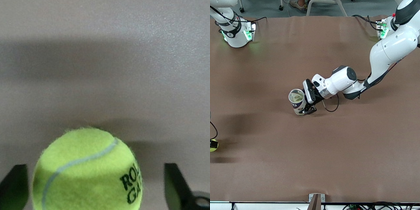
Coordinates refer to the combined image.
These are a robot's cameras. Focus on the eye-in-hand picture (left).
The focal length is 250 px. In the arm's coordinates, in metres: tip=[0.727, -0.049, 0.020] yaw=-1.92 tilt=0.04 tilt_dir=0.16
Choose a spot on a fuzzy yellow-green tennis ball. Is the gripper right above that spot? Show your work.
Fuzzy yellow-green tennis ball: at (88, 180)
Going straight down, the gripper lands at: (95, 170)
Error right in the image ≈ -0.002 m
Error up in the image ≈ 0.007 m, ignoring height (the point only appears below the landing spot because of the viewpoint)
Image right, in the arm's axes = (cos(yaw), sin(yaw)) = (cos(-1.92), sin(-1.92)) = (-0.342, -0.940)
Image up, in the arm's axes = (-sin(yaw), cos(yaw)) = (0.940, -0.342)
Move = error right × image right + error up × image up = -0.002 × (-0.342, -0.940) + 0.007 × (0.940, -0.342) = (0.007, -0.001) m
New position = tip + move = (0.727, -0.049) + (0.007, -0.001) = (0.734, -0.050) m
Length of the move = √(0.007² + (-0.001)²) = 0.007 m
Lined up (within 0.02 m)? 0.007 < 0.02, so yes
